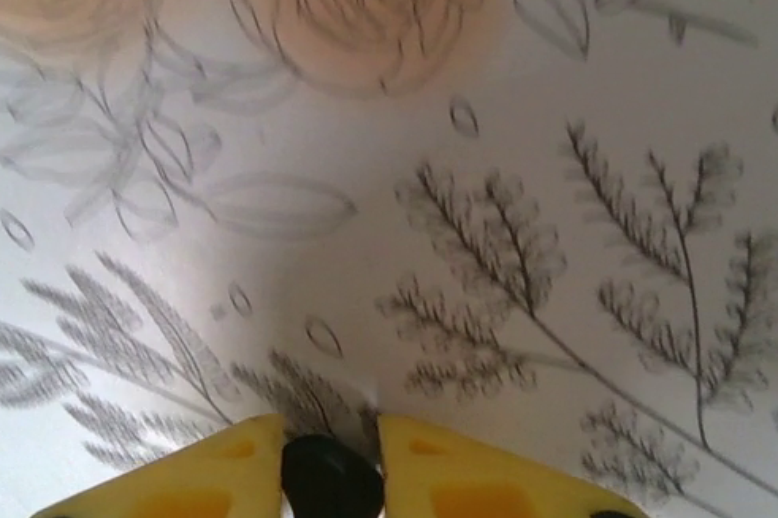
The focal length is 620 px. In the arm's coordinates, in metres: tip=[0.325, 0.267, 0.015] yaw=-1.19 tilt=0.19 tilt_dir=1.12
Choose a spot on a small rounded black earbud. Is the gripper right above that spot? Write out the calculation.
Small rounded black earbud: pixel (327, 504)
Where the gripper would land: (330, 445)
Error right in the picture ≈ -0.001 m
Error up in the picture ≈ -0.007 m
Picture right, in the arm's axes = (cos(yaw), sin(yaw)) = (cos(-1.19), sin(-1.19)) = (0.372, -0.928)
Picture up, in the arm's axes = (-sin(yaw), cos(yaw)) = (0.928, 0.372)
Move = error right · picture right + error up · picture up = -0.001 · (0.372, -0.928) + (-0.007) · (0.928, 0.372) = (-0.007, -0.002) m
New position = tip + move = (0.325, 0.267) + (-0.007, -0.002) = (0.318, 0.265) m
Length of the move = √((-0.007)² + (-0.002)²) = 0.007 m
Lined up (within 0.02 m)? 0.007 < 0.02, so yes
